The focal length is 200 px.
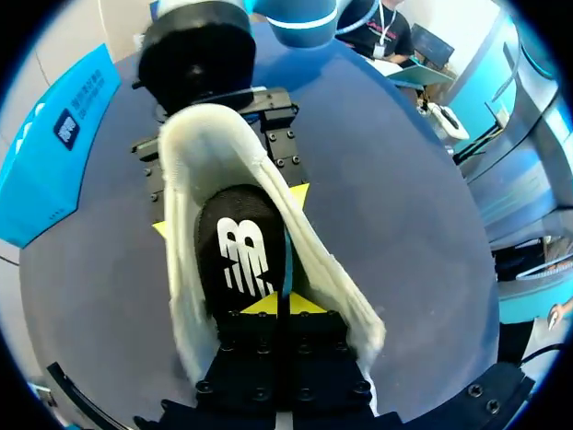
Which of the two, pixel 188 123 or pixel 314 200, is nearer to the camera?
pixel 188 123

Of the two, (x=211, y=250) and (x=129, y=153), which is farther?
(x=129, y=153)

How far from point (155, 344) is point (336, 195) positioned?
0.242 m

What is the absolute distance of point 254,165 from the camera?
91mm

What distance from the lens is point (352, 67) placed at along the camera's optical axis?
0.333m

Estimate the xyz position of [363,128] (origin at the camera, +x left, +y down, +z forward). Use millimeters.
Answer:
(-112, -126, 249)

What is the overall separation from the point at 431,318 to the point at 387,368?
82 millimetres

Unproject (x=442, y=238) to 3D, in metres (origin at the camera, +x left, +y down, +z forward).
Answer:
(-0.215, 0.031, 0.203)

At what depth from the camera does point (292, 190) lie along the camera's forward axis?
134 millimetres

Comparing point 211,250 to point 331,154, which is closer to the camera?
point 211,250

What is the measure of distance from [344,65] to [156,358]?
0.580 m

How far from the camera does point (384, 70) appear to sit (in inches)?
28.49

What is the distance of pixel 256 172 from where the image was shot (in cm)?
9.3

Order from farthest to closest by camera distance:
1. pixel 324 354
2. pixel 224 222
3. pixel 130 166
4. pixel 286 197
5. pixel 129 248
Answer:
pixel 130 166 → pixel 129 248 → pixel 224 222 → pixel 286 197 → pixel 324 354

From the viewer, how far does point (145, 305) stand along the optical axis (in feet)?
0.444

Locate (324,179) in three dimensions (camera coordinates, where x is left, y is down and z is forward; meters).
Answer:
(-0.041, -0.039, 0.206)

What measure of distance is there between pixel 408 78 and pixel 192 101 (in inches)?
41.90

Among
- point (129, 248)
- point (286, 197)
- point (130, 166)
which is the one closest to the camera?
point (286, 197)

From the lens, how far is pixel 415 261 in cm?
18.6

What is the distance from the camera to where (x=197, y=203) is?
0.114 m

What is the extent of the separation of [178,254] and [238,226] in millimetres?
40

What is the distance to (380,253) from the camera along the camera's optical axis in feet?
0.604

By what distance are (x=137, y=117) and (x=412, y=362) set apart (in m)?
0.510
